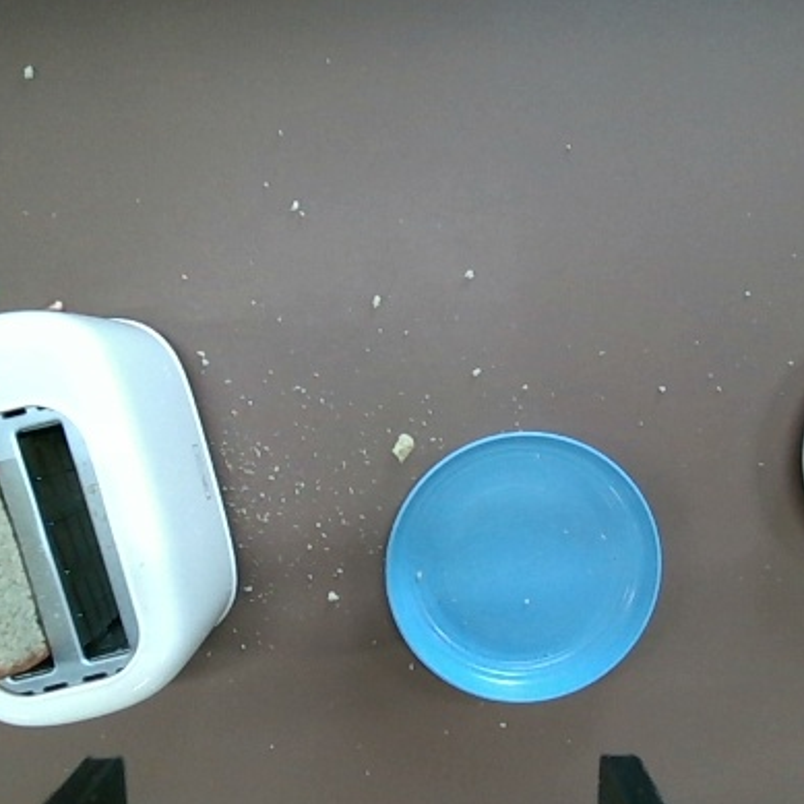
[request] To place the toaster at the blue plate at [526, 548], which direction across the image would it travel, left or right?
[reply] right
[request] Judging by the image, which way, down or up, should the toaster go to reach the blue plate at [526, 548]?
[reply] down
